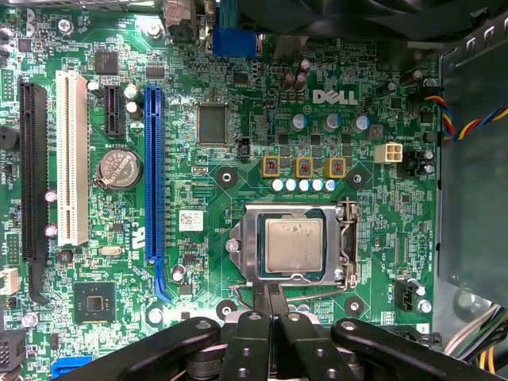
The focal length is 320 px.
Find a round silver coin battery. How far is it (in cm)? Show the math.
Location: (117, 168)
Edges: (96, 169), (141, 169)
Size in pixels = 141 − 96 = 45 px
Real size ≈ 2.4 cm
Depth = focal length × real size ÷ size in pixels = 320 × 2.4 ÷ 45 = 17.1 cm
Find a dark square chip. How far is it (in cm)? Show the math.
Location: (212, 122)
Edges: (212, 145), (213, 103)
Size in pixels = √((213 − 212)² + (145 − 103)²) = 42 px
Real size ≈ 2.3 cm
Depth = focal length × real size ÷ size in pixels = 320 × 2.3 ÷ 42 = 17.5 cm
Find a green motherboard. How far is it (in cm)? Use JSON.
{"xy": [238, 167], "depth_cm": 17.7}
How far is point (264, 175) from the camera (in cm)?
17.1
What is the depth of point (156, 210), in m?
0.16
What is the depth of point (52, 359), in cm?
17.1
